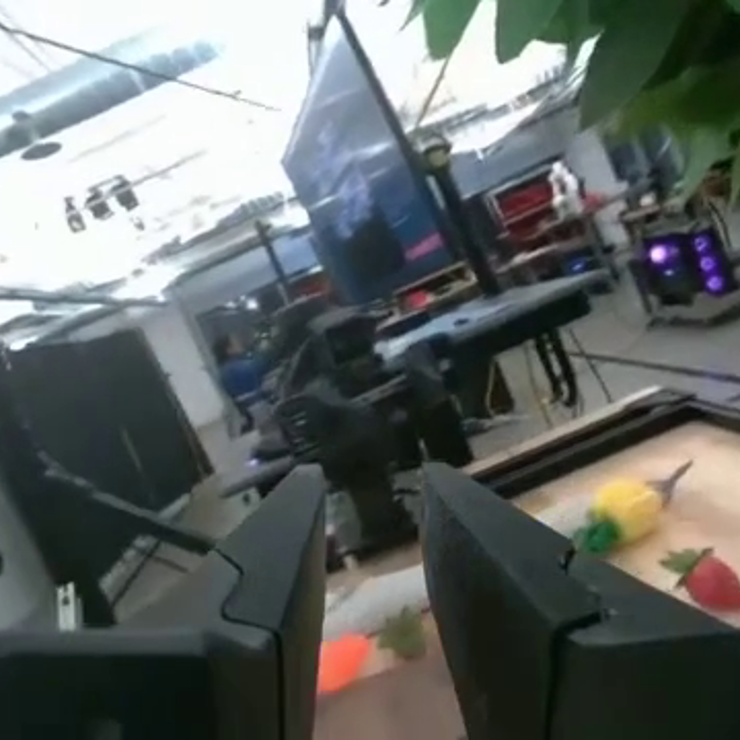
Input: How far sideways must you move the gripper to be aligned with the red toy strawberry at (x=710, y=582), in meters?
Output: right 0.246m
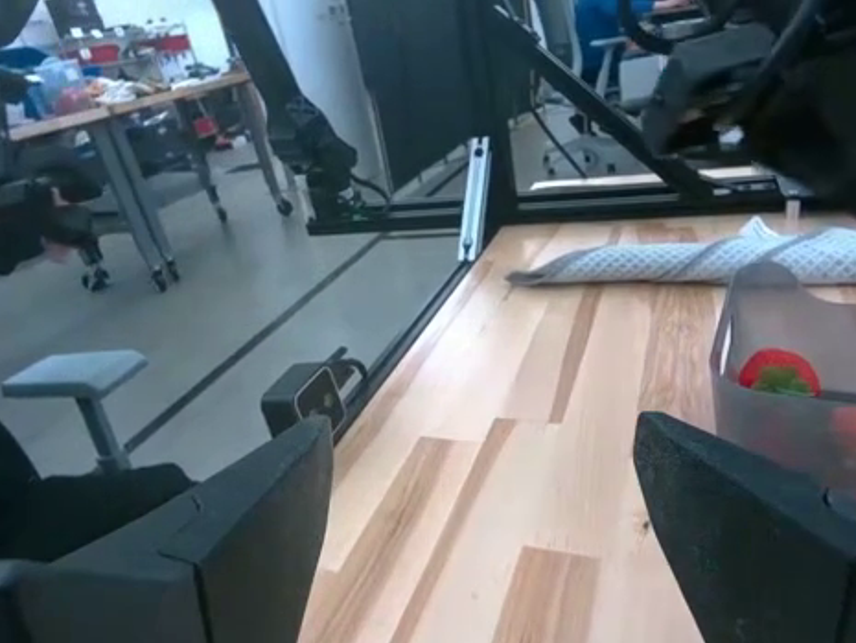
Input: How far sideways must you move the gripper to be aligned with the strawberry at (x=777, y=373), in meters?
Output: right 0.176m
